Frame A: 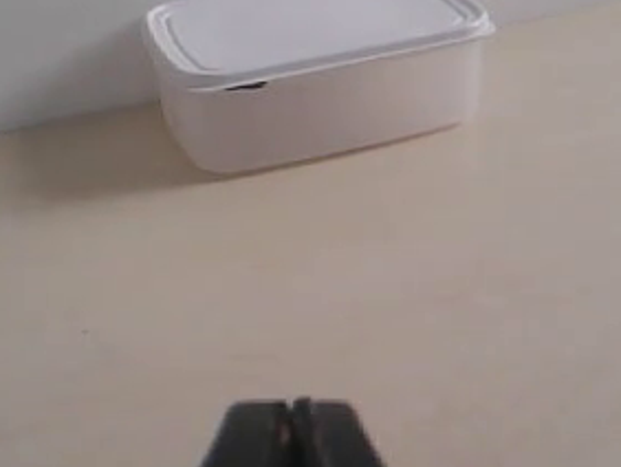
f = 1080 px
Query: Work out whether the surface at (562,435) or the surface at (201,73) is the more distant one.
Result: the surface at (201,73)
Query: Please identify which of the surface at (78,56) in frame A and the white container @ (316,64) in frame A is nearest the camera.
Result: the white container @ (316,64) in frame A
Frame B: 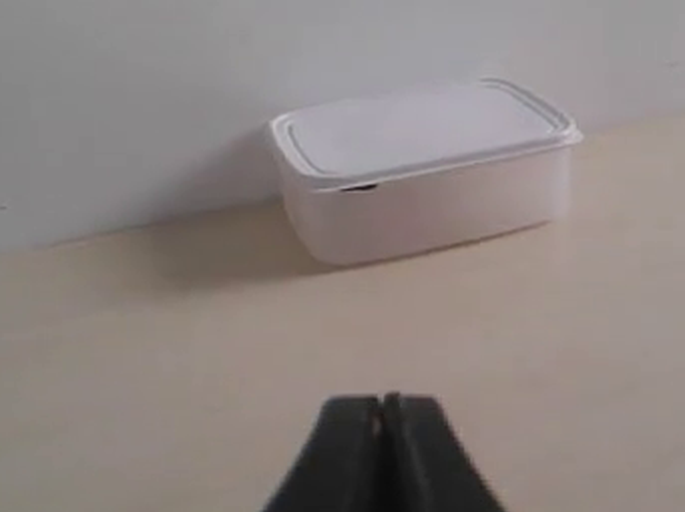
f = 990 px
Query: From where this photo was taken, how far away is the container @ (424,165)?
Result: 57.0 centimeters
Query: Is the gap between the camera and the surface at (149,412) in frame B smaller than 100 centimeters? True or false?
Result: true
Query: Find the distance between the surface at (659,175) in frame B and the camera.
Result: 66.8 centimeters
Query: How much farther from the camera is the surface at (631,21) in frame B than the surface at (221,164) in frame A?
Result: 12.6 centimeters
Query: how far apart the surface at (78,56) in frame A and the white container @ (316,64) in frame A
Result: 17.6 centimeters
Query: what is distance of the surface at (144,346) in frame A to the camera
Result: 46.6 centimeters
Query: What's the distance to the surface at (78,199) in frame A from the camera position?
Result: 58.4 centimeters
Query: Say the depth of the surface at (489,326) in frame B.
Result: 52.7 centimeters
